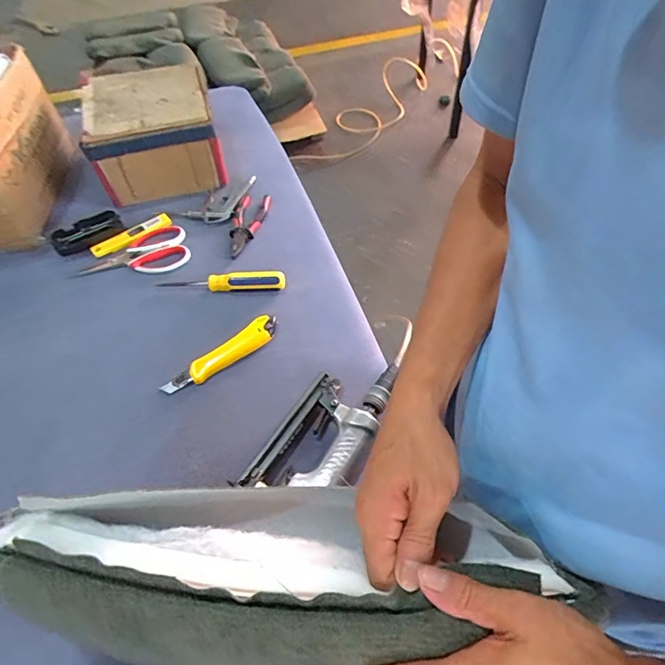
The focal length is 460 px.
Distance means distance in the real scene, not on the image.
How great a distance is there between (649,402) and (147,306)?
2.128ft

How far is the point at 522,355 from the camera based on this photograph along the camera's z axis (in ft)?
0.988

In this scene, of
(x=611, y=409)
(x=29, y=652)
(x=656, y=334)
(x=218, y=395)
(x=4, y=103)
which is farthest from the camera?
(x=4, y=103)

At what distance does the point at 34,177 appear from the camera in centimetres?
75.4

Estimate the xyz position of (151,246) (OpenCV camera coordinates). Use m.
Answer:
(-0.301, -0.143, 0.758)

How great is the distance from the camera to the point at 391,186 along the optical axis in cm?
202.8

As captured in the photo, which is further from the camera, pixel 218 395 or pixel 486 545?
pixel 218 395

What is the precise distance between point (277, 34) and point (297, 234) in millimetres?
2005

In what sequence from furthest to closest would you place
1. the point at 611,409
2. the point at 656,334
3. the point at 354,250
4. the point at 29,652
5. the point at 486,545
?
the point at 354,250, the point at 29,652, the point at 486,545, the point at 611,409, the point at 656,334

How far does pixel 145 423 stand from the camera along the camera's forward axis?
1.956 ft

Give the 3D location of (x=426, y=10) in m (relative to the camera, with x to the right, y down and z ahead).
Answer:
(0.373, -1.273, 1.807)

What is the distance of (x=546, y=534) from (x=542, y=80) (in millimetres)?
278

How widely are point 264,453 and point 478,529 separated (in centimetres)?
26.9

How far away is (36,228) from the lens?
79.8 cm

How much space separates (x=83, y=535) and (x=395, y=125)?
2274 mm

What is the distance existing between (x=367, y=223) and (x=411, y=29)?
1283mm

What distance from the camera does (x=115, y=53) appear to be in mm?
2261

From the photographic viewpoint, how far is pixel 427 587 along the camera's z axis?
282 mm

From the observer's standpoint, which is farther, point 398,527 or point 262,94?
point 262,94

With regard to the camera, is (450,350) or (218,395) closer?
(450,350)

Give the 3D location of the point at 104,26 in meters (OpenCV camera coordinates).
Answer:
(-1.148, -1.544, 2.302)

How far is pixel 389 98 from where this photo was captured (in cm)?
226.3

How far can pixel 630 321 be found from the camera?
21.7 centimetres
